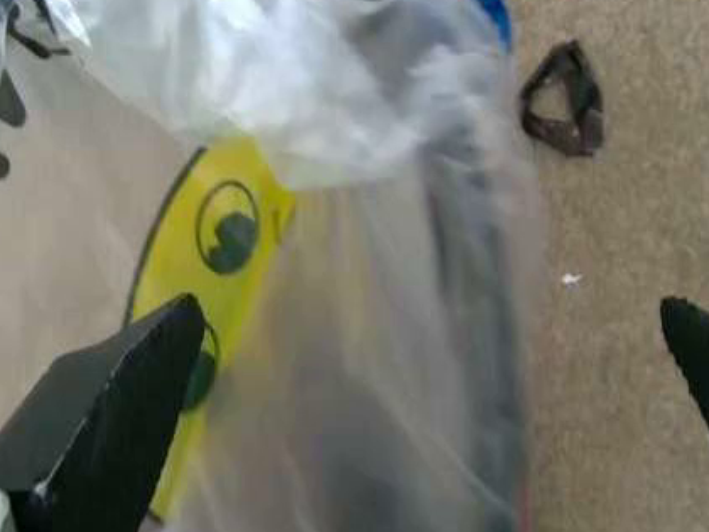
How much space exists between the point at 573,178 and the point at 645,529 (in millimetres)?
172

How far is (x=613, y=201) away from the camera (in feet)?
1.160

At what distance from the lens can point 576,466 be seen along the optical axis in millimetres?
318

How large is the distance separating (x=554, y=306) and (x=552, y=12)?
0.168 meters

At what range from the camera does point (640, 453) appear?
30.7 cm

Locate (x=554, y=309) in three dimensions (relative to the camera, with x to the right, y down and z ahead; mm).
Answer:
(130, 21, 351)

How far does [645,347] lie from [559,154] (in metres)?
0.114

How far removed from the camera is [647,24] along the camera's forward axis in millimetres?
373

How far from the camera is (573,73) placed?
386 millimetres

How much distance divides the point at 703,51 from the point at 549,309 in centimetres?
16.2

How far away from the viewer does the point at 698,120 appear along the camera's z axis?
34.5 cm

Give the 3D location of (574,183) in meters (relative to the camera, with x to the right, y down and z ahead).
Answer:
(0.149, -0.042, 0.367)

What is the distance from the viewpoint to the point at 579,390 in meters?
0.330

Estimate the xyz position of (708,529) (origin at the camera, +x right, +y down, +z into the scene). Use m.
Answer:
(0.192, 0.107, 0.283)

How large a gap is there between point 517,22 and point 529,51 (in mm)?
22

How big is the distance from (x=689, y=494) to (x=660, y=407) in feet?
0.125

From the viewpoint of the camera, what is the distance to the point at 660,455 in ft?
0.994

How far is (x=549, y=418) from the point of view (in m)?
0.331
